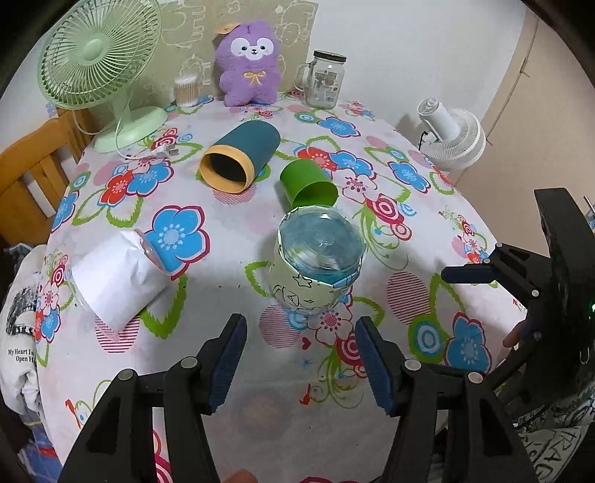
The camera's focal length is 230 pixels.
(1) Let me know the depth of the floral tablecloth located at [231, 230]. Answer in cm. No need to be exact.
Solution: From where the picture was taken, the floral tablecloth located at [231, 230] is about 23 centimeters away.
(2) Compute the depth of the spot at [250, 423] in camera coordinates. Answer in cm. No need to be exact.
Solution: The estimated depth of the spot at [250, 423] from the camera is 14 centimeters.
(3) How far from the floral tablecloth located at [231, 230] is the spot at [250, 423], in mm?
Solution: The floral tablecloth located at [231, 230] lies at a distance from the spot at [250, 423] of about 182 millimeters.
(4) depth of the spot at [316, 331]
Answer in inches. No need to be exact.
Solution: Measured from the camera, the spot at [316, 331] is 7 inches away.
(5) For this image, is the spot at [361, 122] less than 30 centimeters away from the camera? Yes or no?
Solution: No.
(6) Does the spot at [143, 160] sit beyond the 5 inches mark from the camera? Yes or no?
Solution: Yes.
